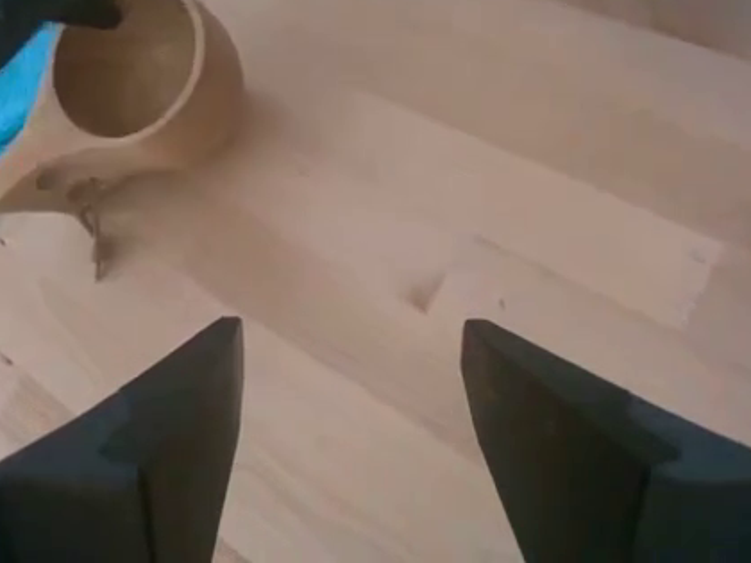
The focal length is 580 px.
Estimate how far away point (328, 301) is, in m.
0.30
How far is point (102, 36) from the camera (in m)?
0.31
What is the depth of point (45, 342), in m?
0.33
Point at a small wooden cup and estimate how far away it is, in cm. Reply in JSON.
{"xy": [136, 113], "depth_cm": 31.8}
